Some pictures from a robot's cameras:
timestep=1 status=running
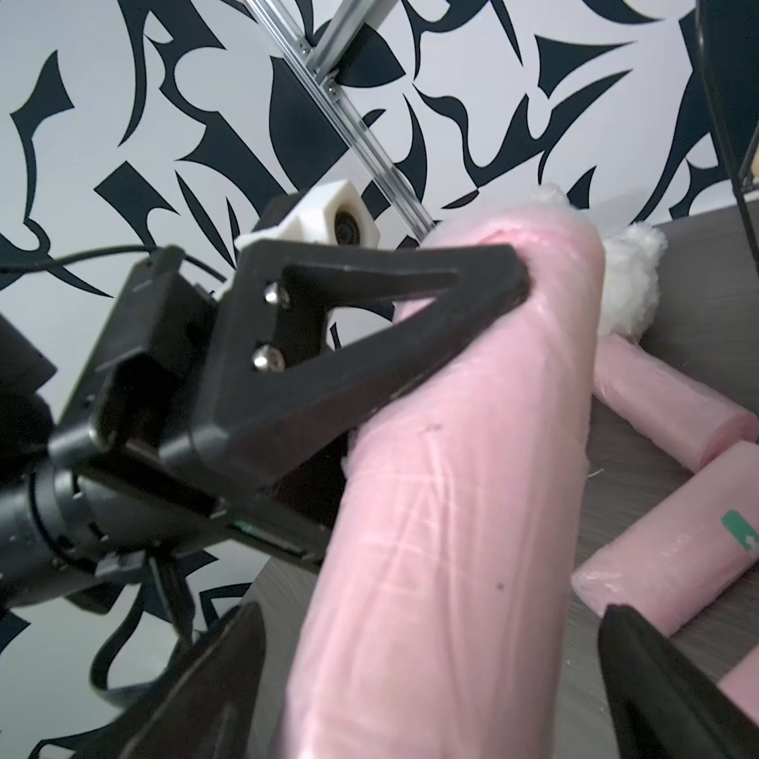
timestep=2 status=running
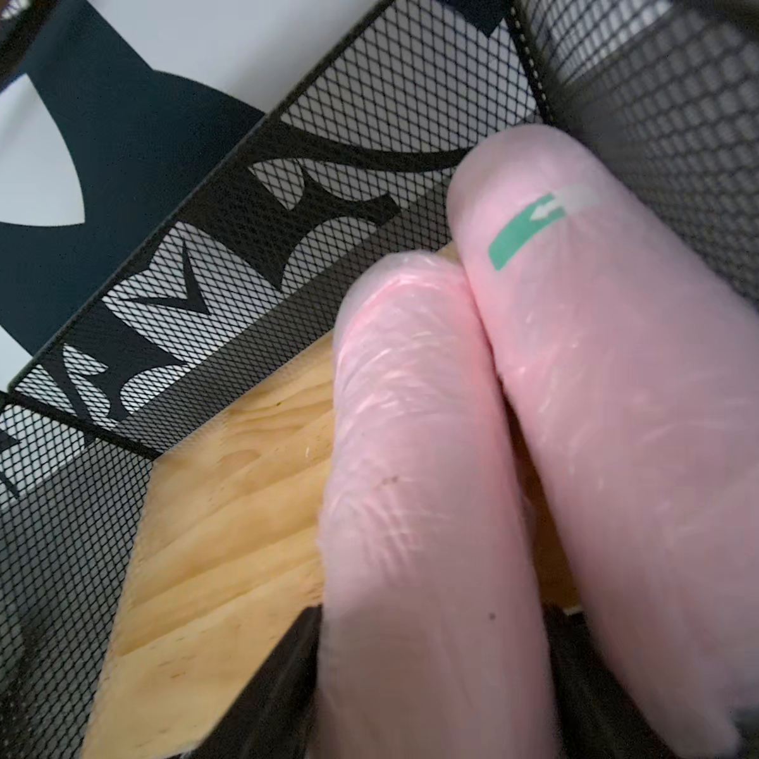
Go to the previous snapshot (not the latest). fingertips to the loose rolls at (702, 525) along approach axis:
4.7 inches
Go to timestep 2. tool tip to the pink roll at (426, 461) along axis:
0.3 inches
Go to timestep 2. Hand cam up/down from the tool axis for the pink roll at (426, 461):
Up
